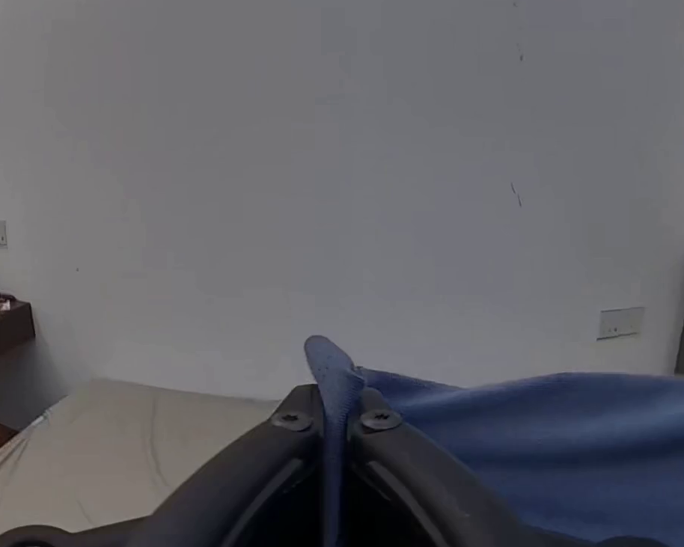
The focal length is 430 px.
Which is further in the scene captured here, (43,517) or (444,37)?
(444,37)

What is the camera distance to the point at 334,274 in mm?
1188

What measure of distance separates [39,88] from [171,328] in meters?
0.94

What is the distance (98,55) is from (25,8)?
1.500ft

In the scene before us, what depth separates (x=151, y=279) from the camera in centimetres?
123.4

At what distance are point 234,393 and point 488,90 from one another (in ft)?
3.86

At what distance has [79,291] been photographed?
1269 mm

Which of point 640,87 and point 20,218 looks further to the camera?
point 20,218

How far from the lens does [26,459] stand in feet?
2.81

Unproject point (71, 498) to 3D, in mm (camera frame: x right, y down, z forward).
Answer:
(-604, 543, 773)

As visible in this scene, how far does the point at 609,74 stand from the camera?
995 millimetres

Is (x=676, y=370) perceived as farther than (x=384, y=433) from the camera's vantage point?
Yes

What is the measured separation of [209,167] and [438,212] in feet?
2.15

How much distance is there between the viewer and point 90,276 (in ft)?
4.11

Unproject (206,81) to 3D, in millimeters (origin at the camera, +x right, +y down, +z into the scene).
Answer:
(-390, -536, 1086)

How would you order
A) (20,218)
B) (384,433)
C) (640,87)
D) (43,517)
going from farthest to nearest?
(20,218) → (640,87) → (43,517) → (384,433)

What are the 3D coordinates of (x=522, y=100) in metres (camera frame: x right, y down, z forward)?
(0.505, -0.463, 1.039)

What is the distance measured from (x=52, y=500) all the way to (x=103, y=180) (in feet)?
3.03

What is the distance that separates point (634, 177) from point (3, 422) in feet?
8.63

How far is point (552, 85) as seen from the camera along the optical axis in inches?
40.19

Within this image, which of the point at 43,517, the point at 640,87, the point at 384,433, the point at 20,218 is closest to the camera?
the point at 384,433

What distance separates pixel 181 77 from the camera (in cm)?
108.6

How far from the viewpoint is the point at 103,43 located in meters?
1.07
